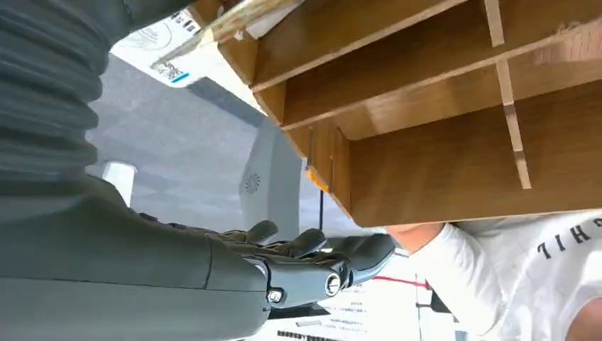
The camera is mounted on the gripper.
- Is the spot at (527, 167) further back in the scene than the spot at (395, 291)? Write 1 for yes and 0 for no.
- 0
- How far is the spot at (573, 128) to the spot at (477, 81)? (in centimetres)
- 5 cm
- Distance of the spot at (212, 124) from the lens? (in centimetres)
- 194 cm
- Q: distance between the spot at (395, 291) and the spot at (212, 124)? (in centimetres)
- 436 cm
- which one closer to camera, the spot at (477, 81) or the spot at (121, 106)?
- The spot at (477, 81)
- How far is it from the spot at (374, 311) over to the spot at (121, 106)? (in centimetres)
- 469 cm
